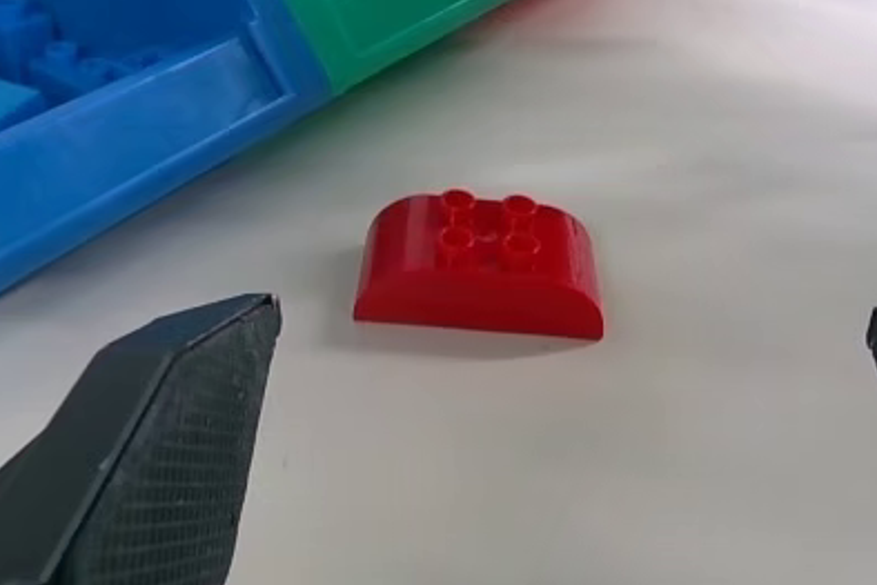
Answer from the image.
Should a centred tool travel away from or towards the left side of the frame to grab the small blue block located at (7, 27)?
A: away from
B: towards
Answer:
B
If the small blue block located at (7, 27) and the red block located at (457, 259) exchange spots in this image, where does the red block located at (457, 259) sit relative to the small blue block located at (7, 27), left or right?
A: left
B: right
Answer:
A
